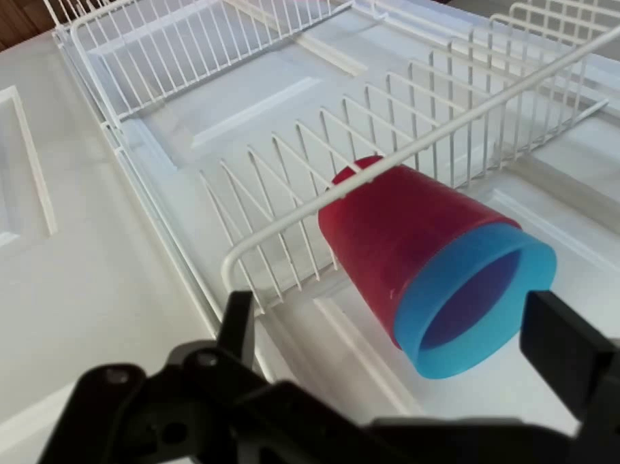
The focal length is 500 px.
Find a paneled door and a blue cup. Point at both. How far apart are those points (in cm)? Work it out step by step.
Paneled door: at (109, 272), depth ≈ 36.8 cm
Blue cup: at (443, 279), depth ≈ 19.1 cm
Offset across the image ≈ 19.4 cm
Depth offset = 36.8 - 19.1 = 17.7 cm
Straight-line distance = sqrt(offset across the image^2 + depth offset^2) = sqrt(19.4^2 + 17.7^2) = 26.3 cm
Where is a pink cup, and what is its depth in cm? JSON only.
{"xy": [402, 232], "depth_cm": 21.0}
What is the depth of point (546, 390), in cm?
23.8
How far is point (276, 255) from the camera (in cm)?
33.7
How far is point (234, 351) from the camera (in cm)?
12.4
